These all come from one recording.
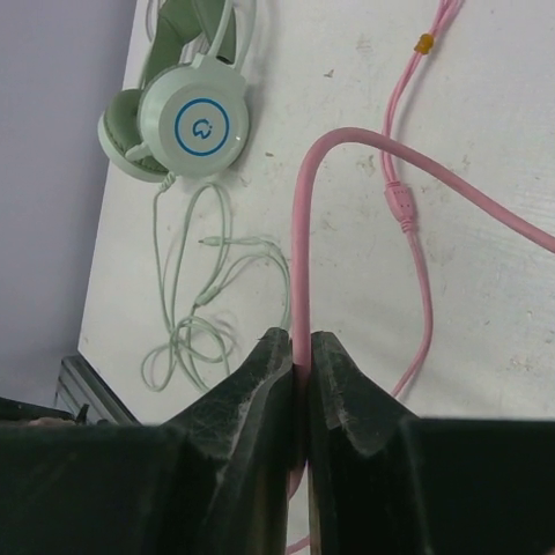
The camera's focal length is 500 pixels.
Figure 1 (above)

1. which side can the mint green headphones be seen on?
Left.
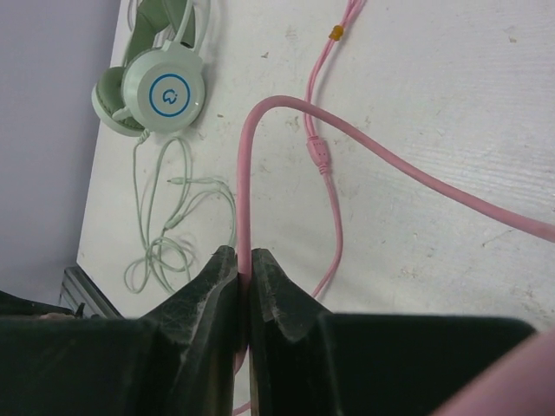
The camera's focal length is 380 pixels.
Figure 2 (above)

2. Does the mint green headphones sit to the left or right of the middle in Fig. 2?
Left.
